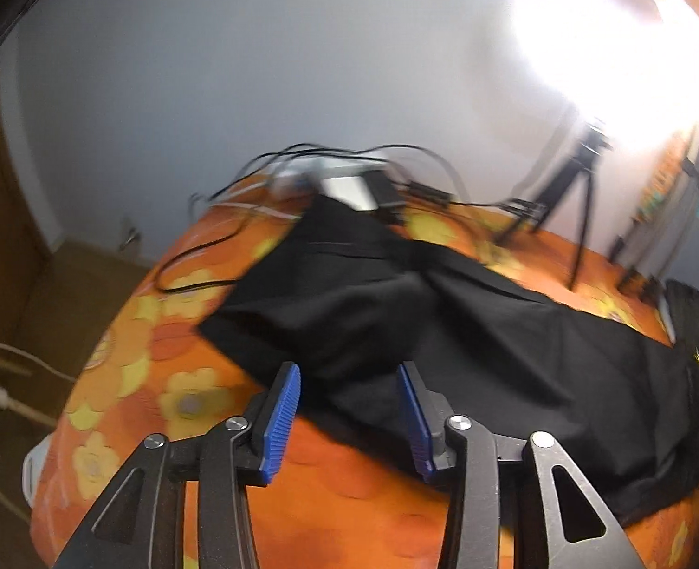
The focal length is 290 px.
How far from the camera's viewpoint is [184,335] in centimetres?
21.6

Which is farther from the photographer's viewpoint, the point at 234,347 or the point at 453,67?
the point at 453,67

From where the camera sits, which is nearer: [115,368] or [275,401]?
[275,401]

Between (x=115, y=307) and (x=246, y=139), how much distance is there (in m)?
0.667

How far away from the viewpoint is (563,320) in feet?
0.722

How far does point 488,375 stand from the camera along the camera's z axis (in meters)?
0.194

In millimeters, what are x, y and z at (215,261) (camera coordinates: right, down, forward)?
(-144, -26, 284)

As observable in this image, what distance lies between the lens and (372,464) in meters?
0.159

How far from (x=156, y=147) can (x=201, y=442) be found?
623mm

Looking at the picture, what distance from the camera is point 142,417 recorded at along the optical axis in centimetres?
15.9

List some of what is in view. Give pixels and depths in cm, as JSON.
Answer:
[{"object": "black pants", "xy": [469, 329], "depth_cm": 22.4}, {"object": "orange flowered sheet", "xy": [177, 358], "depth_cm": 20.0}]

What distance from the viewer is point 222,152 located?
1.428 feet

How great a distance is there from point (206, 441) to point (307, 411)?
12.4 centimetres

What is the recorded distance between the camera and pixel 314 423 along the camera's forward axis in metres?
0.175

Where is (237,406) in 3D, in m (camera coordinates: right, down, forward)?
(-0.079, 0.086, 0.179)

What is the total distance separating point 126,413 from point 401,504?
0.702 ft

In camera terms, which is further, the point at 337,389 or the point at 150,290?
the point at 150,290

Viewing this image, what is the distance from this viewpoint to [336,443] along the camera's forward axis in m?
0.168
